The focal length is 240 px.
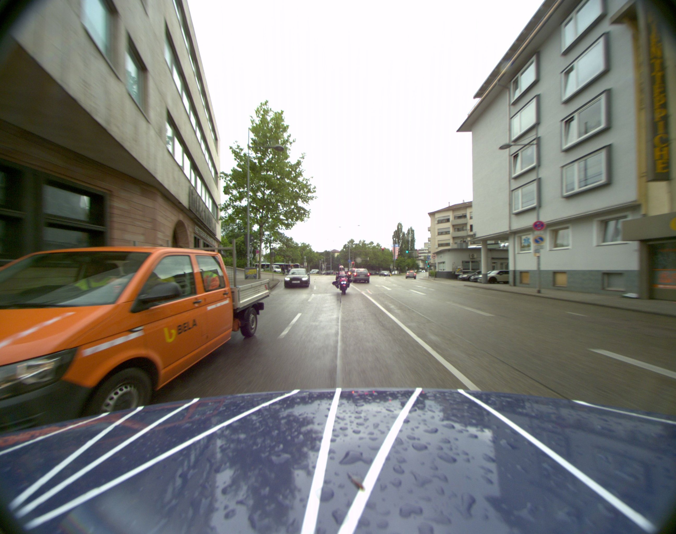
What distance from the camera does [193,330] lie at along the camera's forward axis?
3283 millimetres

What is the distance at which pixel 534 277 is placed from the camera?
53.9ft

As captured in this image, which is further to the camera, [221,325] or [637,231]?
[637,231]

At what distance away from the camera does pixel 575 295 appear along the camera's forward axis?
12454 mm

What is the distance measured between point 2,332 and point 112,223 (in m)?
6.84

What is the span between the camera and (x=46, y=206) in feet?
19.0

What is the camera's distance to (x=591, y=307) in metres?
9.81

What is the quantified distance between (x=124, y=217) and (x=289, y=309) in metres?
6.20

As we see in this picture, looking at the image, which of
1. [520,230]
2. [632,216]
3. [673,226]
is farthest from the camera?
[520,230]

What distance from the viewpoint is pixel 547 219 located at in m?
15.0

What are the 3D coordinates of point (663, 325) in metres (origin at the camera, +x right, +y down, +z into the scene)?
(9.21, 1.58, 6.74)

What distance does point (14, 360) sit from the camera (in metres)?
1.70

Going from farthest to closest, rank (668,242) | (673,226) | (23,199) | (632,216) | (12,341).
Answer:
(632,216)
(668,242)
(673,226)
(23,199)
(12,341)

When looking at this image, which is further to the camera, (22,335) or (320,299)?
(320,299)

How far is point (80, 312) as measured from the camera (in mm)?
2204

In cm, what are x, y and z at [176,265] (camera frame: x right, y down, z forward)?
(-222, -6, 324)

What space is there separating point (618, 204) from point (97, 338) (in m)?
17.9

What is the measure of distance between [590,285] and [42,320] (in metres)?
19.2

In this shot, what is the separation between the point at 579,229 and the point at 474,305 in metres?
9.46

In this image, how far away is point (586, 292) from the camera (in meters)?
12.9

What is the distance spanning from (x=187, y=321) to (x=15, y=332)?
4.54 feet

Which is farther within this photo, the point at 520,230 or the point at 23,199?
the point at 520,230

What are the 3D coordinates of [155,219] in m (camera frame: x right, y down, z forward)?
(-6.77, -1.83, 8.72)
